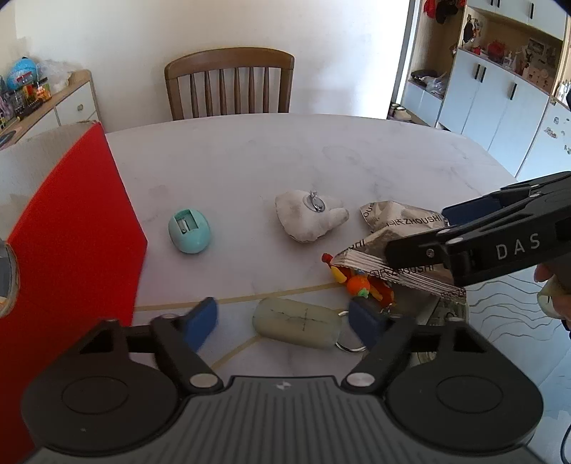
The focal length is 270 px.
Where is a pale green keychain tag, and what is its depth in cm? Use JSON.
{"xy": [298, 321], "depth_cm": 14.6}
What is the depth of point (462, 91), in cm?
163.1
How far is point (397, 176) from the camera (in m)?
0.28
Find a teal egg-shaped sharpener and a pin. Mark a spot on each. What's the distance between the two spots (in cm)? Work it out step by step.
Teal egg-shaped sharpener: pixel (189, 230), depth ≈ 18.5 cm
Pin: pixel (309, 214), depth ≈ 19.4 cm
Gap in the image plane ≈ 8.7 cm
Depth gap = 19.4 − 18.5 = 0.9 cm
Total distance = √(gap in the image plane² + depth gap²) = √(8.7² + 0.9²) = 8.7 cm
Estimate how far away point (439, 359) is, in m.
0.06
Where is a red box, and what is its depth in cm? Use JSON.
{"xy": [68, 250], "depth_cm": 9.2}
